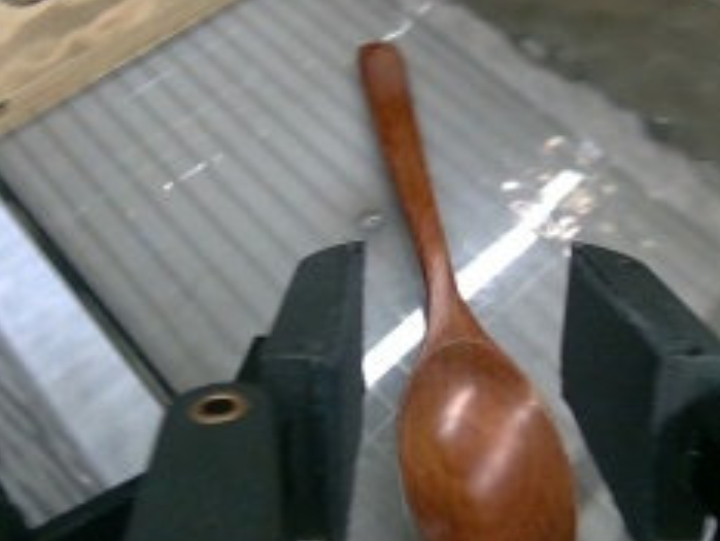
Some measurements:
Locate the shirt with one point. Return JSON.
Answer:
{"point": null}
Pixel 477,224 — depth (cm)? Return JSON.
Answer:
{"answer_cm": 21.0}
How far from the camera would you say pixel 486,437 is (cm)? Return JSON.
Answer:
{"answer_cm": 16.5}
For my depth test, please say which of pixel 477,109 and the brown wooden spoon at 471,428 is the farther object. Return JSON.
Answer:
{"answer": "pixel 477,109"}
